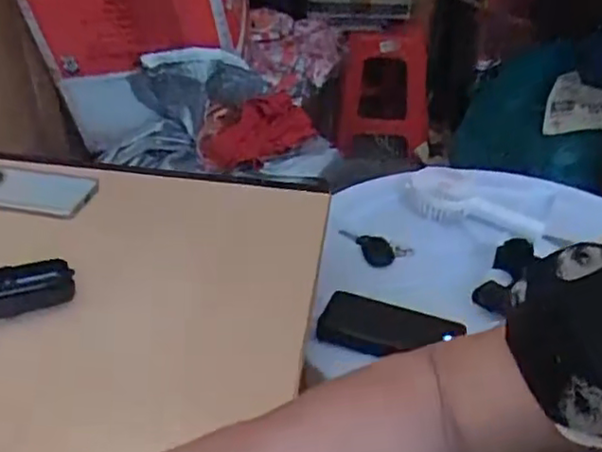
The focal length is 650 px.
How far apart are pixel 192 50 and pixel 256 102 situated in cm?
15.8

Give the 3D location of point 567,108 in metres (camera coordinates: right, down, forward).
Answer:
(0.843, -0.372, 2.020)

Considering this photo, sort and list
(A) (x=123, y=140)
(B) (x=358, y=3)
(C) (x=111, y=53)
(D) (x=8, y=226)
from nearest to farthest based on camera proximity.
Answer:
(D) (x=8, y=226) < (C) (x=111, y=53) < (A) (x=123, y=140) < (B) (x=358, y=3)

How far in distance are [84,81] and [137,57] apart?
131 mm

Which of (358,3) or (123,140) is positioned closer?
(123,140)

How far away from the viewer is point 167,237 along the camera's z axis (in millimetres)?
776

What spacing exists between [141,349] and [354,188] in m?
0.403

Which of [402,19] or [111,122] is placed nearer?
[111,122]

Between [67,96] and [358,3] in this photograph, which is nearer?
[67,96]

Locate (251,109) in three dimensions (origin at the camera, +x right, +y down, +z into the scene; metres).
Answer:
(-0.103, -0.244, 1.358)

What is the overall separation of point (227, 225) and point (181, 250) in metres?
0.062

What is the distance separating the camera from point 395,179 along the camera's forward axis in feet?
3.373

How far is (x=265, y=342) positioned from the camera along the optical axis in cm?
82.2

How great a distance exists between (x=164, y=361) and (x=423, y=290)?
1.107 feet

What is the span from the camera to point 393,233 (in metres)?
0.930

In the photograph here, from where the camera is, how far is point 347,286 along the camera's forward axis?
823 millimetres

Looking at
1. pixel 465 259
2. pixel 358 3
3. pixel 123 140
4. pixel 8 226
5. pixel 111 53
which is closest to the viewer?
pixel 8 226

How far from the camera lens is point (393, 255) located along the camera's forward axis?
0.897 metres

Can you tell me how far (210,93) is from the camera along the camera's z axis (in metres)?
1.305

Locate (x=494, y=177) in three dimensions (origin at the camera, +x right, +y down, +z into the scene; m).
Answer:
(0.321, -0.081, 1.064)

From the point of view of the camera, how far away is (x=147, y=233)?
30.39 inches

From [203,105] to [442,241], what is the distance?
626mm

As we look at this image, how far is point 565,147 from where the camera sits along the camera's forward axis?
1.944m
